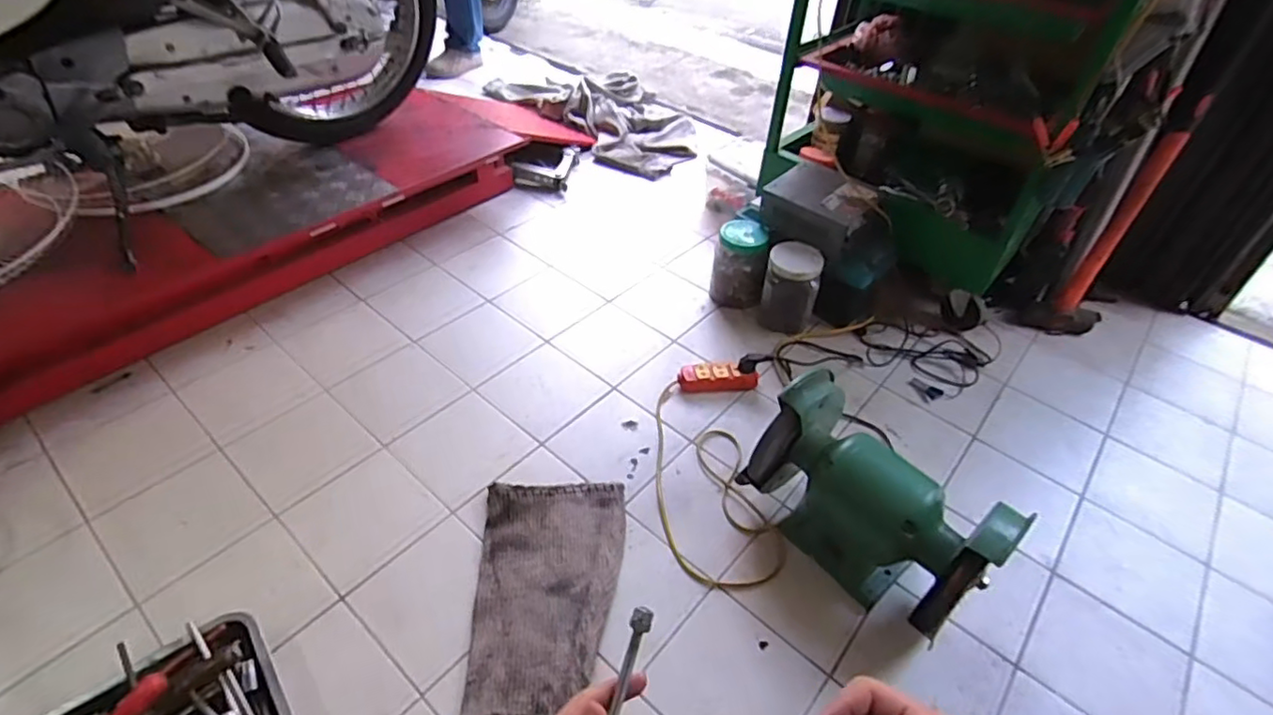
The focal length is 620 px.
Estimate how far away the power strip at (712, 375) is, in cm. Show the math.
Edge pixels: (676, 378), (759, 375)
Actual span ~ 16.9 cm
Apparent span = sqrt((759 - 676)**2 + (378 - 375)**2) = 83 px
Distance from the camera = focal length * actual span / apparent span = 620 * 16.9 / 83 = 126.2 cm
